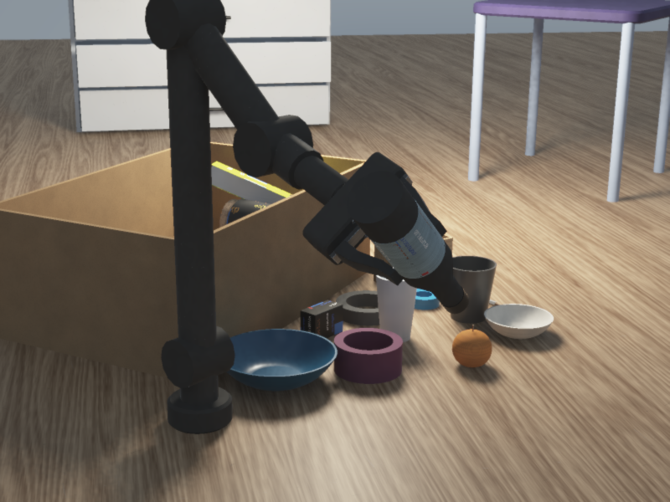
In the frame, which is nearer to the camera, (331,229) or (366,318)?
(331,229)

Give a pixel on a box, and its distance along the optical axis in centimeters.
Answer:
(322, 319), 170.8 centimeters

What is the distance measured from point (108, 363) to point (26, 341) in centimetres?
16.5

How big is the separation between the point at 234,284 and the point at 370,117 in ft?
7.008

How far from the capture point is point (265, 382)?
148.5cm

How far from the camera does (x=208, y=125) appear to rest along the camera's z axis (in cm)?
131.3

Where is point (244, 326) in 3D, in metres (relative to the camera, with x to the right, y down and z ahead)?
(-0.143, 0.119, 1.648)

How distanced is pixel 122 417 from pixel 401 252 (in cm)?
58.0

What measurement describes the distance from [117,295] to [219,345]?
25.2 cm

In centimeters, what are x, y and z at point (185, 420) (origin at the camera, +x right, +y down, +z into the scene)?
(-19.8, 22.5, 139.5)

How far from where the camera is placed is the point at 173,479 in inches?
50.71

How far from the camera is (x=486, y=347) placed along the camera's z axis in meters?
1.595

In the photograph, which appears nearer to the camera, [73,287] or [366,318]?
[73,287]

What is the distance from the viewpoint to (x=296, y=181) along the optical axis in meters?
1.233

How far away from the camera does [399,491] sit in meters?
1.266

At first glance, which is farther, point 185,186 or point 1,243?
point 1,243

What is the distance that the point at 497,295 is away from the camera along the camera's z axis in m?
1.930

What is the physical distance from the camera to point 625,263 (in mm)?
2122
